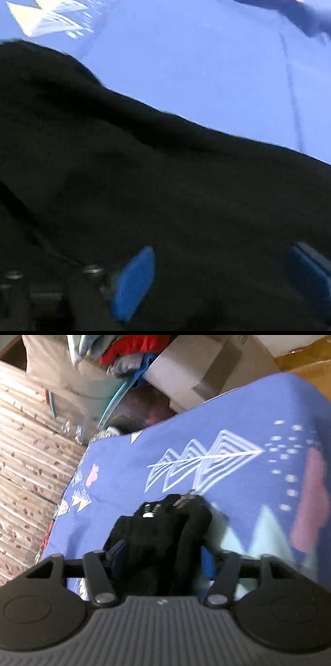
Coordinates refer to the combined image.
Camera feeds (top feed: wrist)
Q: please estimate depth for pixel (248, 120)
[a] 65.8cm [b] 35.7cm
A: b
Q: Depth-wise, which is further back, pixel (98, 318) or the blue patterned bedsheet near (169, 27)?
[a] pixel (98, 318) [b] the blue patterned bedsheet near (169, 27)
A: b
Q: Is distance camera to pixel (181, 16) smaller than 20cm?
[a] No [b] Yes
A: a
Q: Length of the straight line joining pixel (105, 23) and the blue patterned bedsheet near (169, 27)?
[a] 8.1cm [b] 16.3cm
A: a
